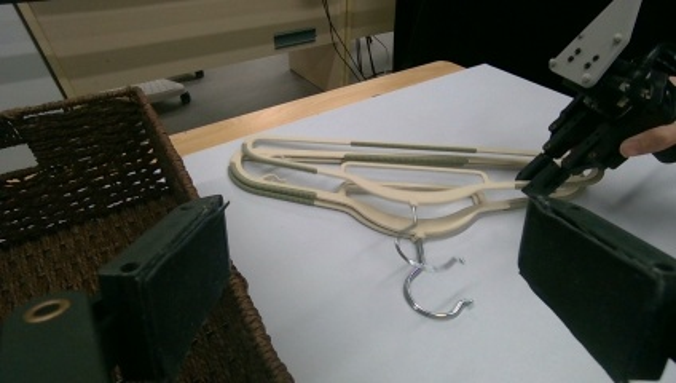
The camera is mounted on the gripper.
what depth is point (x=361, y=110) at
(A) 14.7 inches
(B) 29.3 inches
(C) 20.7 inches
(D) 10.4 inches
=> (C)
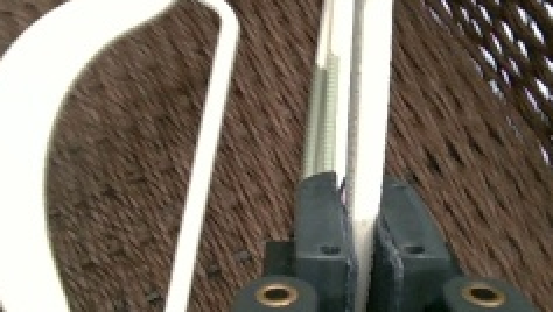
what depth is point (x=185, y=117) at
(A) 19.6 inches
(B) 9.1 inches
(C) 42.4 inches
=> (B)
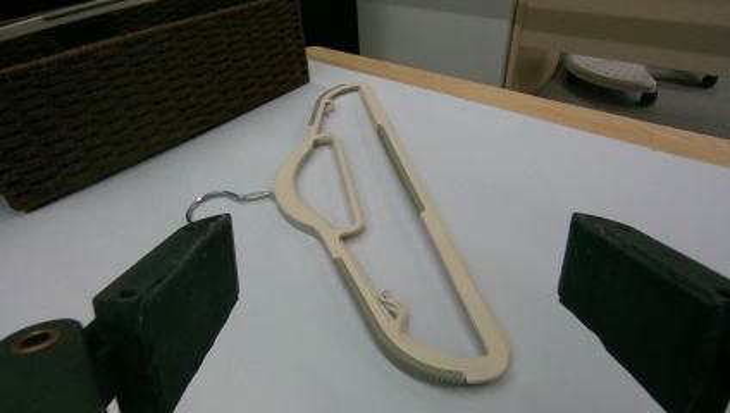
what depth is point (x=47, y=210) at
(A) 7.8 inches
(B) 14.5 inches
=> (B)
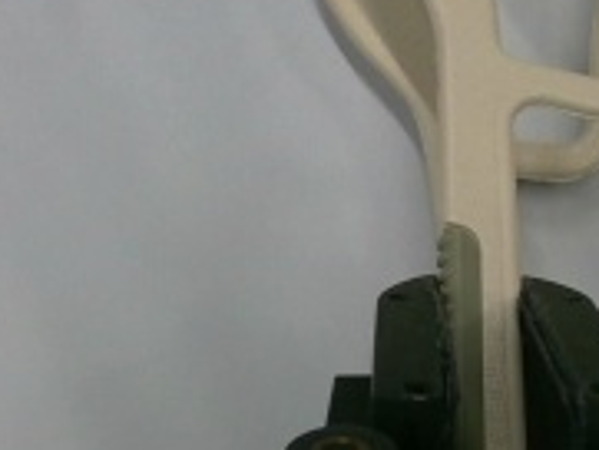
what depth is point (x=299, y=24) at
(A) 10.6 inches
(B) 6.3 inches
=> (B)
